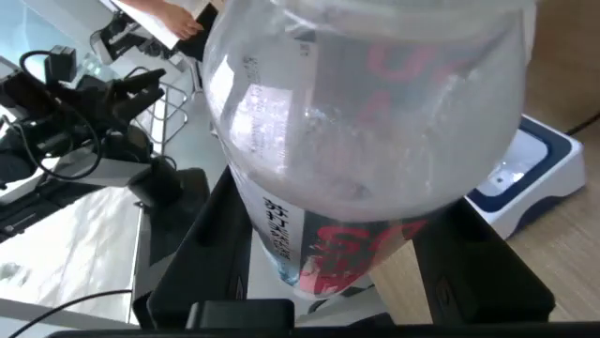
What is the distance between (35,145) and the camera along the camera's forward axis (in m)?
0.465

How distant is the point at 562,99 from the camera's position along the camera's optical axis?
363mm

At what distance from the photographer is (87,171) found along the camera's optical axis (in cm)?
49.9

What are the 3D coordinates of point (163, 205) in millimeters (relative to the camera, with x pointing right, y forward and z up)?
(-279, 632, -83)

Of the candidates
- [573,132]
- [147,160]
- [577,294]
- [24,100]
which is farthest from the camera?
[147,160]

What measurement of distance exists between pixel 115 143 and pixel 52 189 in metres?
0.130

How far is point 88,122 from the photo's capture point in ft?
1.582

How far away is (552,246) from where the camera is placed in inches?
11.19

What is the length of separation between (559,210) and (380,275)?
19.1cm

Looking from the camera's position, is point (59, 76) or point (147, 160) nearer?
point (59, 76)

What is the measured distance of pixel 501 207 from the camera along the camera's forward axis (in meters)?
0.268

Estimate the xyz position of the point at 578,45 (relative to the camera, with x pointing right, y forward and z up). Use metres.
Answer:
(0.361, 0.394, 0.153)

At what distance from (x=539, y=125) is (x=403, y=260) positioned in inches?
7.64

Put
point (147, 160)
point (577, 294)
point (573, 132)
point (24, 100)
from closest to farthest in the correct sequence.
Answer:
point (577, 294) < point (573, 132) < point (24, 100) < point (147, 160)

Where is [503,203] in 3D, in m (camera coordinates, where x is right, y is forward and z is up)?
(0.181, 0.269, -0.034)

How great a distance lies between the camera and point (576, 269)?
26.6cm

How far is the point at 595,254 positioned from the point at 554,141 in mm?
105

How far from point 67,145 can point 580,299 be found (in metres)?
0.665

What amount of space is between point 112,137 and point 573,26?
0.712 meters

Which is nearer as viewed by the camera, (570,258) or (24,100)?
(570,258)

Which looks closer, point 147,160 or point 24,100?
point 24,100

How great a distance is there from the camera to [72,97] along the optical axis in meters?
0.479

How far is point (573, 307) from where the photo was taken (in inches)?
9.98
